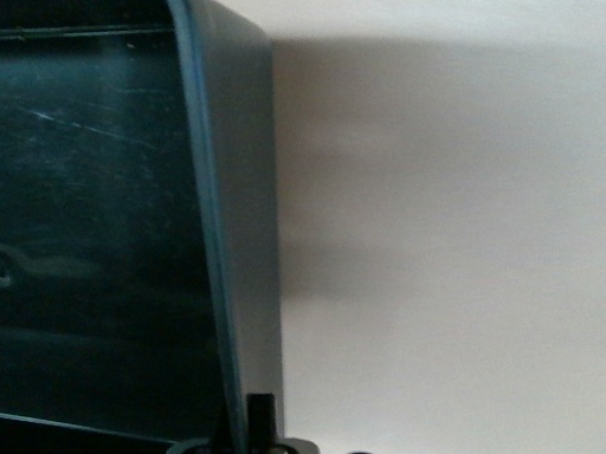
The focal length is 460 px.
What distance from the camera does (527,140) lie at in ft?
0.69

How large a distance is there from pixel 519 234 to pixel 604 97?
67mm

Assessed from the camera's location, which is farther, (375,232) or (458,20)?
(375,232)

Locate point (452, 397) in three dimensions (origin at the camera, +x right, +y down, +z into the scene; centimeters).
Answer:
(8.9, 10.2, 27.1)

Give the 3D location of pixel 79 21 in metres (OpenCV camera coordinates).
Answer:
(-0.090, -0.083, 0.183)

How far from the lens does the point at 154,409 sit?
0.836ft

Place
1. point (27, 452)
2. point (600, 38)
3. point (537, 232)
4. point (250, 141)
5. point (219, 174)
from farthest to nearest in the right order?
1. point (27, 452)
2. point (537, 232)
3. point (600, 38)
4. point (250, 141)
5. point (219, 174)

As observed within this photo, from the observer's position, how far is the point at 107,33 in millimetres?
194

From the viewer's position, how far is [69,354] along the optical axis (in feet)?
0.90

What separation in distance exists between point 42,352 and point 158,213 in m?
0.13

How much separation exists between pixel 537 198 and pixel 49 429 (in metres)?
0.30

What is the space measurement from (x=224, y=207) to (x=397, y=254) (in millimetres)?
157

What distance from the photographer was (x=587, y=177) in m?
0.21

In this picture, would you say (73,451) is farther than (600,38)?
Yes

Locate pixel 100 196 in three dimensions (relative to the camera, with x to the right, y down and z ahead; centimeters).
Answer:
(-10.5, -1.6, 23.2)

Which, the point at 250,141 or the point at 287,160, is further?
the point at 287,160

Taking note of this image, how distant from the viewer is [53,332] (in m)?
0.27

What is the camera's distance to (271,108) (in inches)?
7.51

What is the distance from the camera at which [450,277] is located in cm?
24.1

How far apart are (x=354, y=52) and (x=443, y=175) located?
0.229ft

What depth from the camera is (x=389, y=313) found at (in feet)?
0.84

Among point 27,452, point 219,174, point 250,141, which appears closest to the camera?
point 219,174
